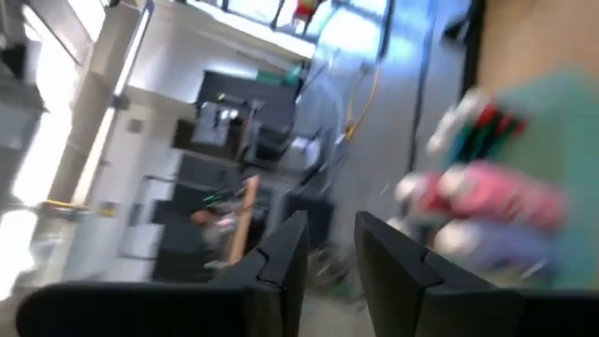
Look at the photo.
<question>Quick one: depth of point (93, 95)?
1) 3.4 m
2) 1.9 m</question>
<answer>1</answer>
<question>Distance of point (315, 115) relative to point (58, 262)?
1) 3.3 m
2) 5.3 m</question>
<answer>1</answer>
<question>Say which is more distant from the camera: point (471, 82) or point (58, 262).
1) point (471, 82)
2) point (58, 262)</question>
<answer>2</answer>
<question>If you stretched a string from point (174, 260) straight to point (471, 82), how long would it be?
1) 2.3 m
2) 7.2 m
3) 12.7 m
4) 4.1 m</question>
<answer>4</answer>
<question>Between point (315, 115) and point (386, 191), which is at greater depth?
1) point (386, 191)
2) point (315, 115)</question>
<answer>2</answer>
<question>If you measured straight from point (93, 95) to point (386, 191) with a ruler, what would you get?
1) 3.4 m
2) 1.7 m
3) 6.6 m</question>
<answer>1</answer>
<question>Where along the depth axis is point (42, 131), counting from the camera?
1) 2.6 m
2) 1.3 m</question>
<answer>1</answer>
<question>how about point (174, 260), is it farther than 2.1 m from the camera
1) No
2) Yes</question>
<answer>2</answer>
